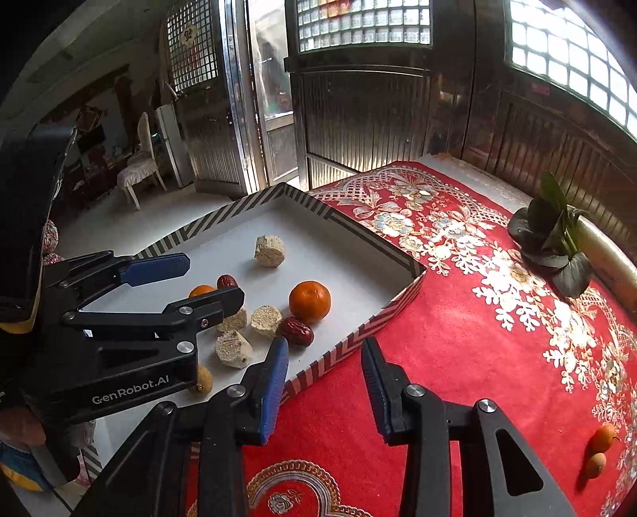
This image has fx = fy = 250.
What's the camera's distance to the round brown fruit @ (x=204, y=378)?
approximately 154 millimeters

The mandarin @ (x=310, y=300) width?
approximately 33 millimeters

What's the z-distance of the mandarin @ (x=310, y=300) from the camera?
approximately 187 millimeters

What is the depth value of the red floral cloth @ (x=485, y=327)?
approximately 189 millimeters

